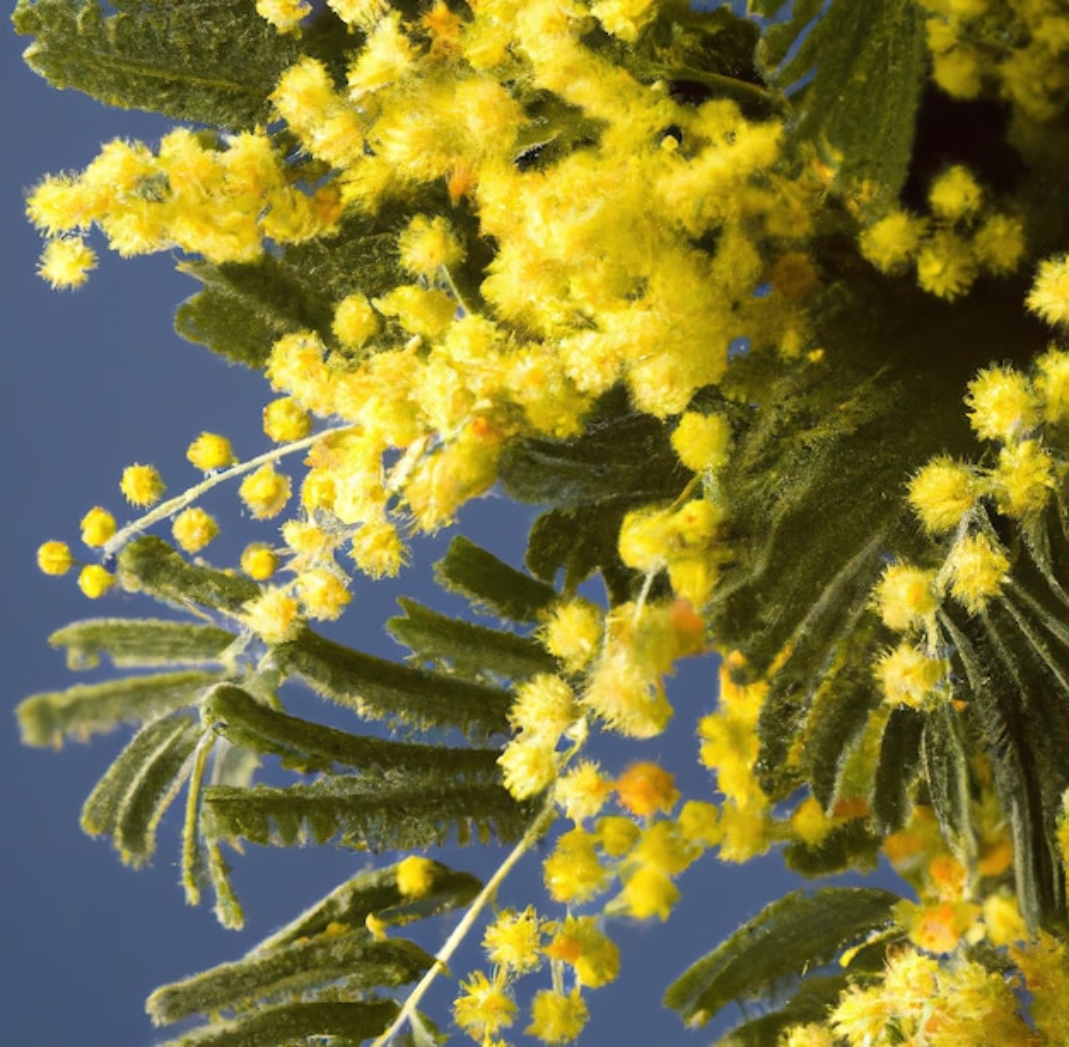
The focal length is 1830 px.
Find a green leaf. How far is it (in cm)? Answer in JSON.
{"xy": [364, 812], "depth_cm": 19.2}
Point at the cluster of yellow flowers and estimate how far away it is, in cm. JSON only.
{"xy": [180, 204], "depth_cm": 19.0}
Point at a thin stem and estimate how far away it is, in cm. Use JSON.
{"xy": [209, 485], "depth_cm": 20.1}
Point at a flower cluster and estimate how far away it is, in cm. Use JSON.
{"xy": [946, 238], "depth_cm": 18.7}
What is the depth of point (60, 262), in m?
0.197
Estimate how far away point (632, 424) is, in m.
0.203
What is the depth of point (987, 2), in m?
0.180
